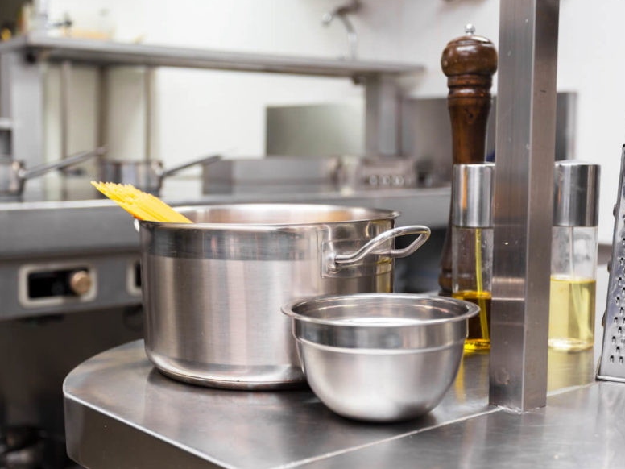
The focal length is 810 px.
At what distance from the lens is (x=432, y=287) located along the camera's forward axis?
115 inches

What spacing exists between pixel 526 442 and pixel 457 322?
0.33ft

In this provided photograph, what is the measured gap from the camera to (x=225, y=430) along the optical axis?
0.61m

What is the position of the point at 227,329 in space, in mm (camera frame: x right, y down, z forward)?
(-72, 81, 687)

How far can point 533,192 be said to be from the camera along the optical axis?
25.9 inches

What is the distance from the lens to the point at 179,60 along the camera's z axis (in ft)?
11.2

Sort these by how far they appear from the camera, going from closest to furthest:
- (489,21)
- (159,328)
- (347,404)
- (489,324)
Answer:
(347,404)
(159,328)
(489,324)
(489,21)

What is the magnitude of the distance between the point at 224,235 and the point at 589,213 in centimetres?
35

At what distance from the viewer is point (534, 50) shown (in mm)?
649

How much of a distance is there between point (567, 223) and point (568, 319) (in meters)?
0.14

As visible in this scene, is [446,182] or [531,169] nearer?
[531,169]

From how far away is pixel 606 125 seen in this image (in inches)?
126

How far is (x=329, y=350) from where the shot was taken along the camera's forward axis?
60cm

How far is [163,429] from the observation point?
0.61 metres

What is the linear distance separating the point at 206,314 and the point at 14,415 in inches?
76.1

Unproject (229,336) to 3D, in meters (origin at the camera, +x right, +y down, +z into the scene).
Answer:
(-0.07, 0.09, 0.69)

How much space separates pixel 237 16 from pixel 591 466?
16.7 ft

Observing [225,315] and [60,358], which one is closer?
[225,315]

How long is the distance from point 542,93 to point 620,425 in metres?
0.27

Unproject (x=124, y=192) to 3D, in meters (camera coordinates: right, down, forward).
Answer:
(-0.18, -0.04, 0.77)

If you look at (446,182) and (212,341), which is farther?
(446,182)

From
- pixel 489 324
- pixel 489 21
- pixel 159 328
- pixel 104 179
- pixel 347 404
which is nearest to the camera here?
pixel 347 404

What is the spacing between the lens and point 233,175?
10.2 feet
